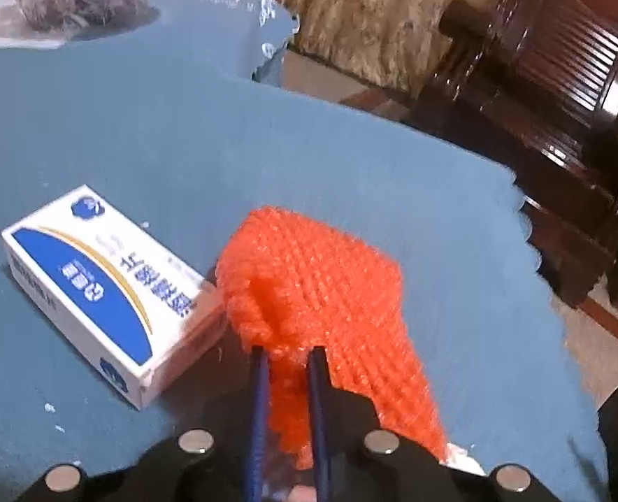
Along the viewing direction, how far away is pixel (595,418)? 231 millimeters
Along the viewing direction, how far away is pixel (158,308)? 164 millimeters
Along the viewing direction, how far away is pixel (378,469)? 71 millimeters
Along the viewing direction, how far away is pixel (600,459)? 207 millimeters
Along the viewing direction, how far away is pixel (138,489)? 60 millimeters
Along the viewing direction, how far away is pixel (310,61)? 2048 millimeters
